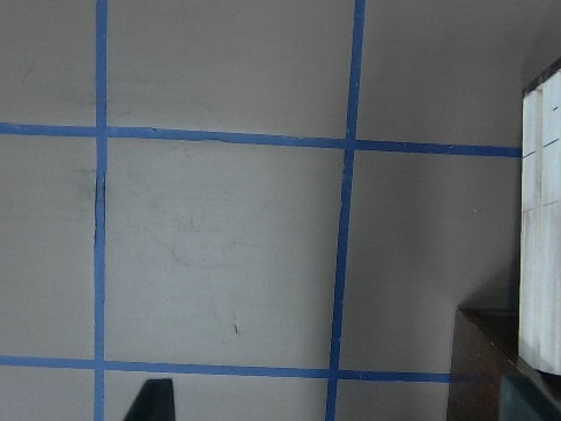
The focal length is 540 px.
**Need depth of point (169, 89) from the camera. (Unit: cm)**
51.3

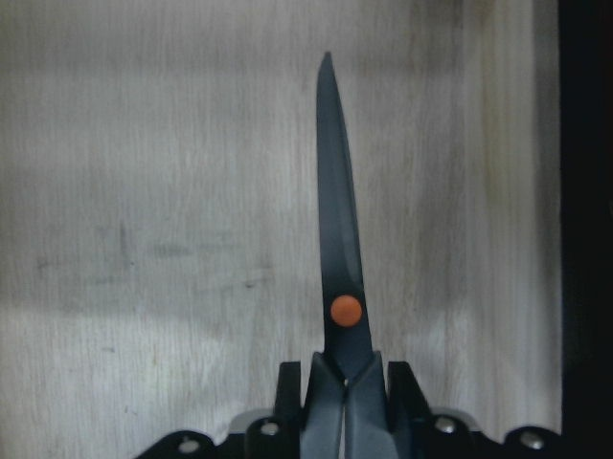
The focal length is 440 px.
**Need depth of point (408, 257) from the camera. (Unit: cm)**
19.1

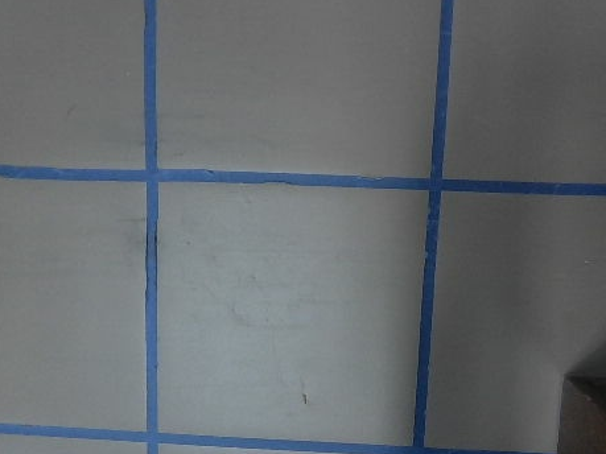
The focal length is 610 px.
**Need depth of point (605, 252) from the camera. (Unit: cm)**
50.8

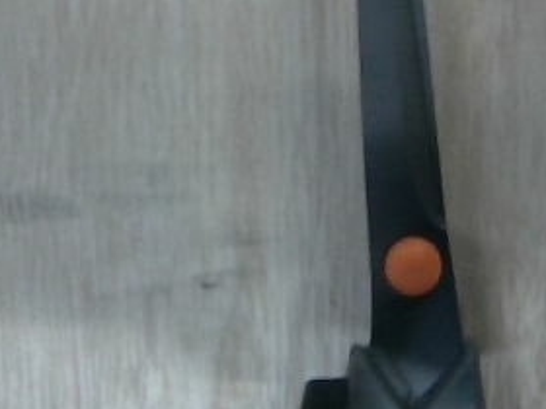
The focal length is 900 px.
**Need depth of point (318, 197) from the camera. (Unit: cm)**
17.5

